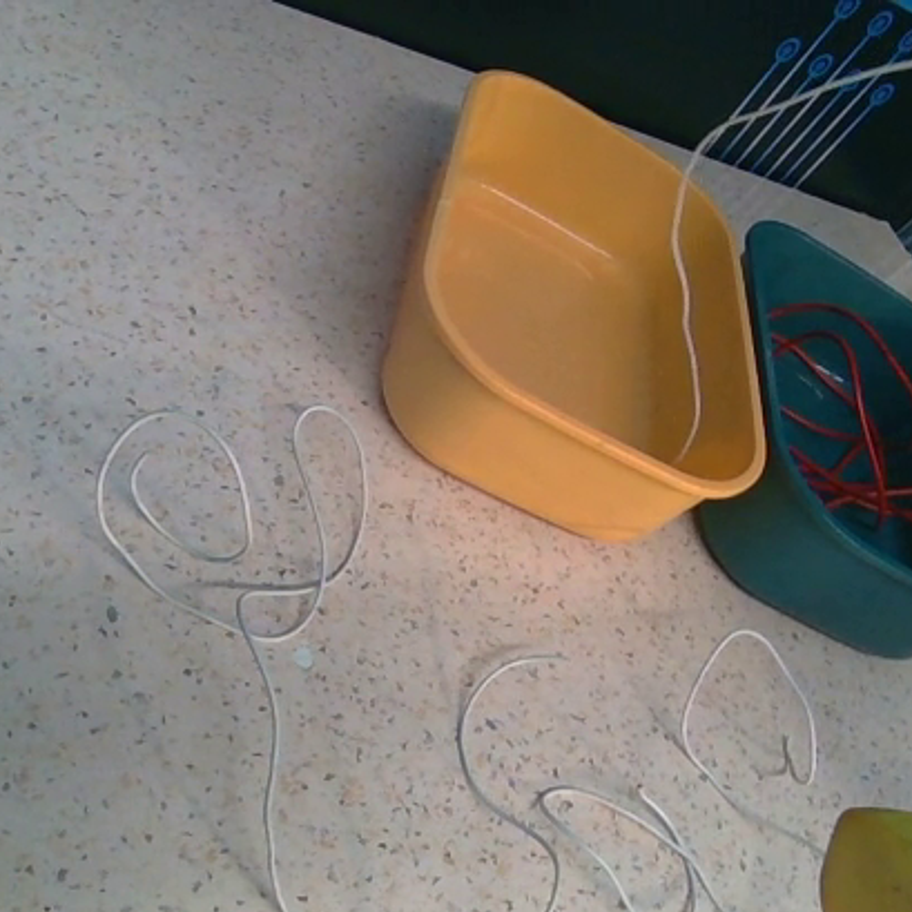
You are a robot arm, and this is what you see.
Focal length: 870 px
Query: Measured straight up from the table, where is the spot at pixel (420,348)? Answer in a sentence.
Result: It's 4.6 centimetres up.
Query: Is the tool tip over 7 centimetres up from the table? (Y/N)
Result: Y
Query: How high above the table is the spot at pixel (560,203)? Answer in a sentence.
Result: It's 1.9 centimetres up.
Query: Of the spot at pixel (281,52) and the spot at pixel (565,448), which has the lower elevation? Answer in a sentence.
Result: It's the spot at pixel (281,52).
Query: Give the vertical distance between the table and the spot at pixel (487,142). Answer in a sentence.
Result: Its height is 3.2 centimetres.
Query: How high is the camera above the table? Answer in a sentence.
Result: It's 25.0 centimetres up.
